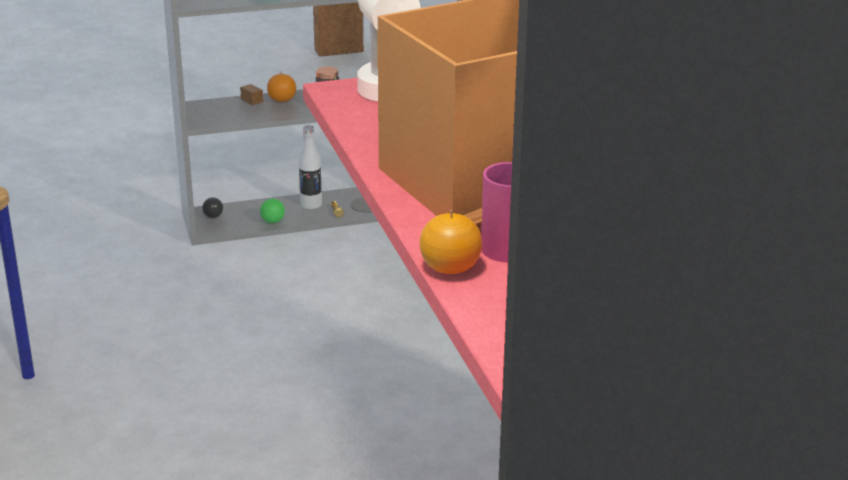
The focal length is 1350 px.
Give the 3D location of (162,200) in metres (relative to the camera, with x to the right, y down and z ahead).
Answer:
(-0.733, -0.111, 3.790)

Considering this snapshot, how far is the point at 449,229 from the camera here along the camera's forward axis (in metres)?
1.573

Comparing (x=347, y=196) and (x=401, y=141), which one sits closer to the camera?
(x=401, y=141)

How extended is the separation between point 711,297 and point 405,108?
55.2 cm

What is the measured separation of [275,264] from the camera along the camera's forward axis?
11.415 feet

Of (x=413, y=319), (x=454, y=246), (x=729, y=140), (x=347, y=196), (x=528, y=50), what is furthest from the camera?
(x=347, y=196)

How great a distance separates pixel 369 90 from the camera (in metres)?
2.059

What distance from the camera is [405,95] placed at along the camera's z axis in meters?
1.738

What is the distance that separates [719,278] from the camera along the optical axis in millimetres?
1342

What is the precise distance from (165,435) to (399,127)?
1.310 m

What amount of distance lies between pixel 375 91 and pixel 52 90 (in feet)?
8.876

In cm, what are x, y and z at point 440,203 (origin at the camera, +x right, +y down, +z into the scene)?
(2.1, -4.6, 172.1)

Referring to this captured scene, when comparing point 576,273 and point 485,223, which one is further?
point 485,223

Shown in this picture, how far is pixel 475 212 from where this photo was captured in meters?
1.698

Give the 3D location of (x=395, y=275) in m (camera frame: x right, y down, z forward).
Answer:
(-0.072, 0.090, 3.435)

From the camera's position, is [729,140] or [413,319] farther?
[413,319]

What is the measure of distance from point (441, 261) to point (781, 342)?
398mm

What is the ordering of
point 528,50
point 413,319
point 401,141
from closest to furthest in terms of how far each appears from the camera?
point 528,50, point 401,141, point 413,319

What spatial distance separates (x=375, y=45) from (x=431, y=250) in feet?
1.853

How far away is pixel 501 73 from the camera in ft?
5.389

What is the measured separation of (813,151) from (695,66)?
17.3cm

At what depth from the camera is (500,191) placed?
159.2 centimetres

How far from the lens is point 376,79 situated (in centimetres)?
205.4
